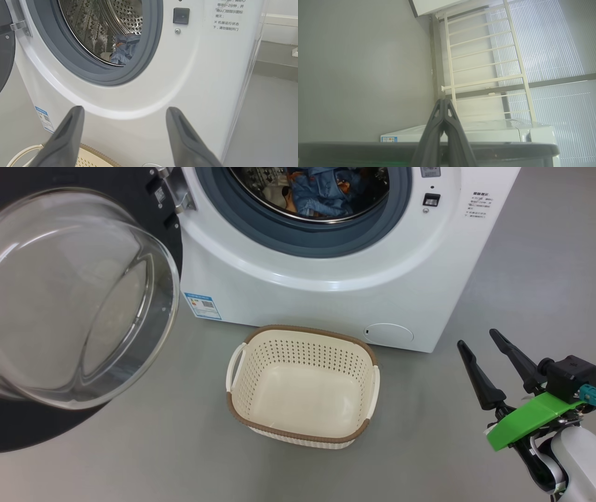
1. Looking at this photo, what's the depth of the spot at (149, 138), in meters? Format: JSON
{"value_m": 0.446}
2. distance from camera to the spot at (245, 154), in meters? Format: JSON
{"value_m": 0.677}
3. The spot at (237, 164) and the spot at (121, 59): distance, in meters? Format: JSON
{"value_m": 0.463}
4. So is the spot at (237, 164) further from the camera than 0.26 meters, would you say? Format: JSON
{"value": true}
5. Is the camera more than 0.2 meters away from the spot at (121, 59)? Format: JSON
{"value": true}
6. Estimate the distance that separates the spot at (149, 138) and the spot at (149, 41). In meters, please. Format: JSON
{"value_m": 0.212}
7. Is the camera more than 0.5 meters away from the spot at (149, 41)? Format: JSON
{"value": false}
8. Depth-wise, which is further back, the spot at (145, 153) or the spot at (70, 14)? Format: JSON
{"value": "spot at (70, 14)"}
